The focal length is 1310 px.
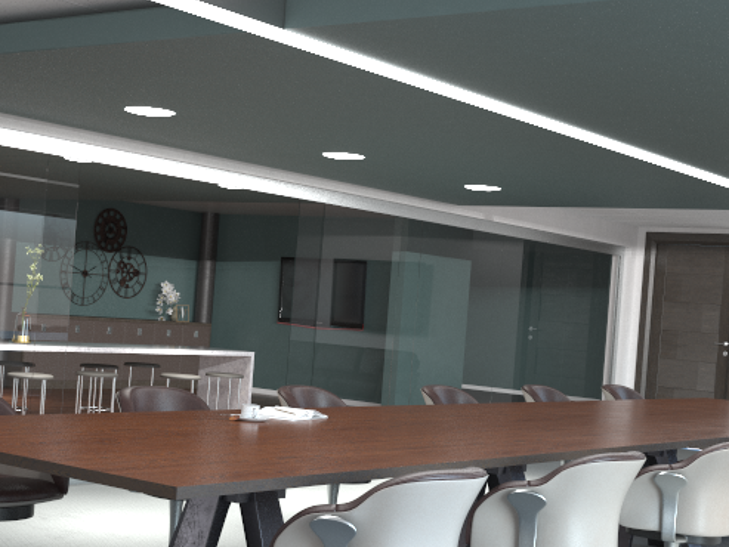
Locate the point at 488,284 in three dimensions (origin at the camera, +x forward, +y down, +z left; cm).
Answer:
(1128, 10, -106)

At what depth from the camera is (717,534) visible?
15.9 feet

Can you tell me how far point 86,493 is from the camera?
23.9ft

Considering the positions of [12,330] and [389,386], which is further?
[389,386]

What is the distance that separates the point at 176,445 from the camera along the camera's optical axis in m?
3.78

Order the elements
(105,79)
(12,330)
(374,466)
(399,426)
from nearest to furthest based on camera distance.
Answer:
(374,466), (399,426), (105,79), (12,330)

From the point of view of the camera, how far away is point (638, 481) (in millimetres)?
4883

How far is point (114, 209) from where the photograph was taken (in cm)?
1557

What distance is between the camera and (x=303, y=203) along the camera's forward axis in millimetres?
9204

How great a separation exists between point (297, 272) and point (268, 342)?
7137mm

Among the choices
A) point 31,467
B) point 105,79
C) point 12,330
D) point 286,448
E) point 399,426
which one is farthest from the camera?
point 12,330

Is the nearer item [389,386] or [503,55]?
[503,55]

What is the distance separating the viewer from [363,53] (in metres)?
4.61

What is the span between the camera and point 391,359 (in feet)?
33.3

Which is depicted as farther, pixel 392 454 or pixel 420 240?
pixel 420 240

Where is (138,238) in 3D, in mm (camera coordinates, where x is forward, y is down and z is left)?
(15930, -422, 2757)

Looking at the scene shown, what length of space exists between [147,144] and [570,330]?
5.88 metres

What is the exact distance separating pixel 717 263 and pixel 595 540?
9425 millimetres

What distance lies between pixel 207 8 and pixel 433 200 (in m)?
6.36

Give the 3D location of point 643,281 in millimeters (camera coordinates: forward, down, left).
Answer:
(13367, 85, -2831)

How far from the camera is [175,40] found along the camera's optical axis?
4.61m

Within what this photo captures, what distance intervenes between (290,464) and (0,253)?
4.02 meters

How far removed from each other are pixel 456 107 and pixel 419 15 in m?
1.67
